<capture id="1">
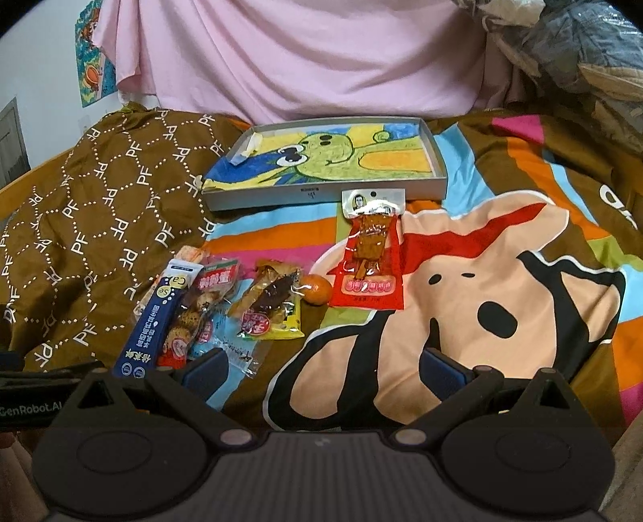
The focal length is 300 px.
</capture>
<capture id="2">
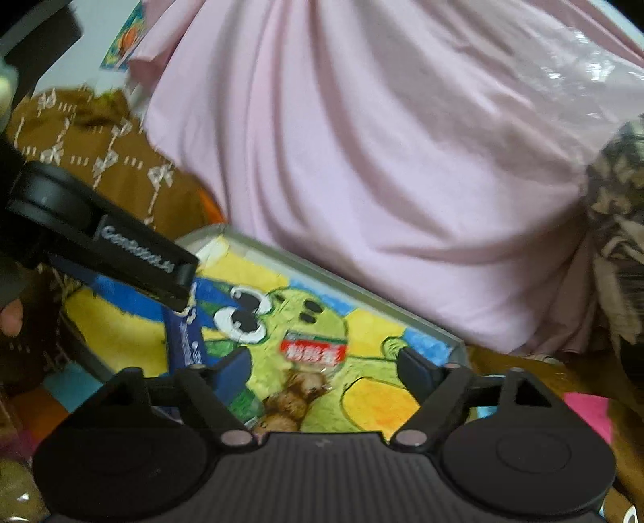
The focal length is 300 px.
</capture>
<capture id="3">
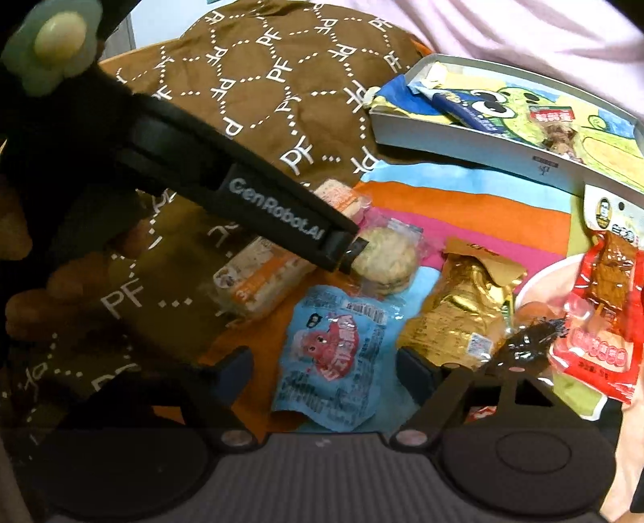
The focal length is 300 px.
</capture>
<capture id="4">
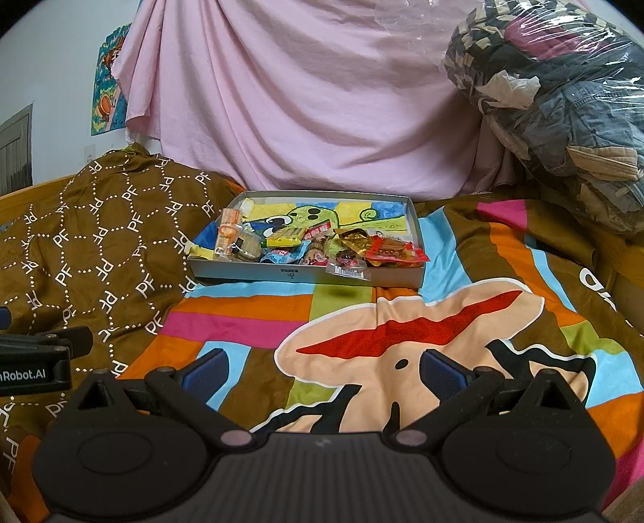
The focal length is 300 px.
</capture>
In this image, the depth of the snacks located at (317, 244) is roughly 445 mm.
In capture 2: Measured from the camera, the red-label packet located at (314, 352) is 259 mm away.
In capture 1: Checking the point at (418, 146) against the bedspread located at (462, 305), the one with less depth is the bedspread located at (462, 305).
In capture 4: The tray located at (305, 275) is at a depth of 399 mm.
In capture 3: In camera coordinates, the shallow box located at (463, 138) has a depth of 212 mm.
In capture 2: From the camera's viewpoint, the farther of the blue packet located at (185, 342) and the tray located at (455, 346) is the tray.
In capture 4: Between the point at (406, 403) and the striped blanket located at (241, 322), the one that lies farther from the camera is the striped blanket located at (241, 322).
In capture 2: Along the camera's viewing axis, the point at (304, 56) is 369 mm out.
